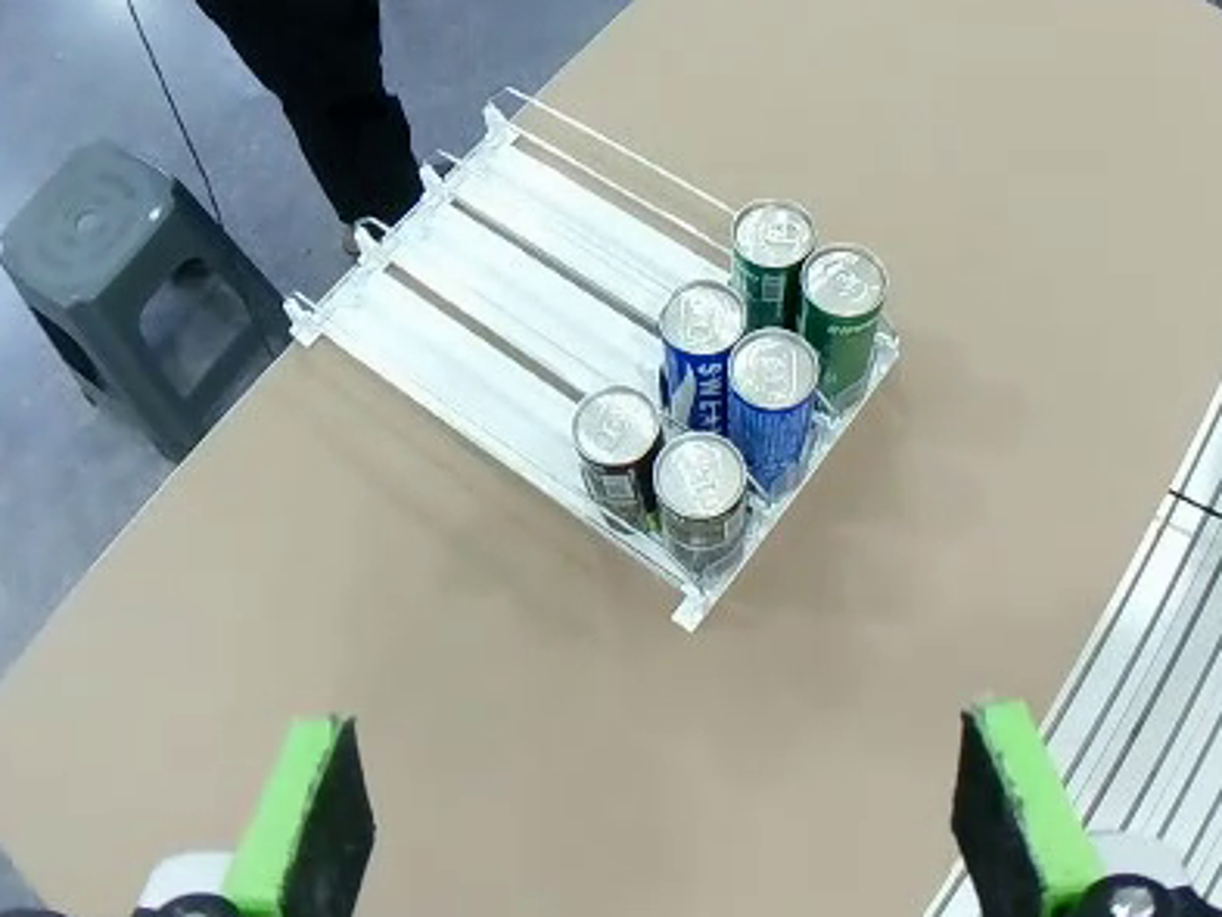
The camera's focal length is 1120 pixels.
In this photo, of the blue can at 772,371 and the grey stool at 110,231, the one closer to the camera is the blue can.
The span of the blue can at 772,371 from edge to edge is 4.7 cm.
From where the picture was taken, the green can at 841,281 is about 65.4 cm away.
